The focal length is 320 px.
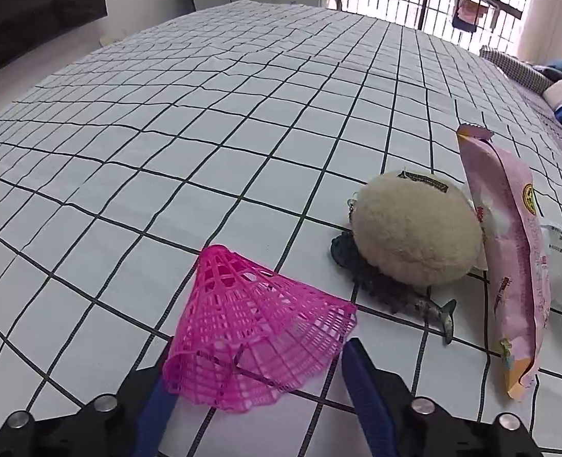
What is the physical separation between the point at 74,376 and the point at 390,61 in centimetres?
52.6

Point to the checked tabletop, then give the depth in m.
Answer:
(163, 150), 0.218 m

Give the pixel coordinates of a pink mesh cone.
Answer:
(255,325)

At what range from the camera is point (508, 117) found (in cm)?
35.6

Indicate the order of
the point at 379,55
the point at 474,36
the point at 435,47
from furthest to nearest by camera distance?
1. the point at 474,36
2. the point at 435,47
3. the point at 379,55

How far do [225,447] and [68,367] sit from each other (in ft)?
0.265

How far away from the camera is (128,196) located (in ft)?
0.603

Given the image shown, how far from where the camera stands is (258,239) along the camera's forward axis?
165mm

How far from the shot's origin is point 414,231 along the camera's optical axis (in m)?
0.119

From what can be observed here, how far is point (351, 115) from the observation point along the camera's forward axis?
270 mm

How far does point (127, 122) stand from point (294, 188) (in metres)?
0.172

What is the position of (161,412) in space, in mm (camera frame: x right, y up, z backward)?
(-36, -55, -79)

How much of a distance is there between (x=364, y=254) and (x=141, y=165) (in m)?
0.163

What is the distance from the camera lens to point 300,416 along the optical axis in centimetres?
10.7

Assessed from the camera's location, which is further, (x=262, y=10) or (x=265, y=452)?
(x=262, y=10)

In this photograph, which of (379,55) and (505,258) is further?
(379,55)

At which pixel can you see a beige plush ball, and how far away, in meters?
(417,238), 0.118 meters

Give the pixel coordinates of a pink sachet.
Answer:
(512,253)

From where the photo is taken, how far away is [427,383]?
0.382 ft

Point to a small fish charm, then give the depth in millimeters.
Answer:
[435, 312], 132 millimeters

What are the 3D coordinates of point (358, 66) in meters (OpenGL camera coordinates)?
(0.107, 0.223, -0.381)

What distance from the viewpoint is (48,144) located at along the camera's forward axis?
0.770ft
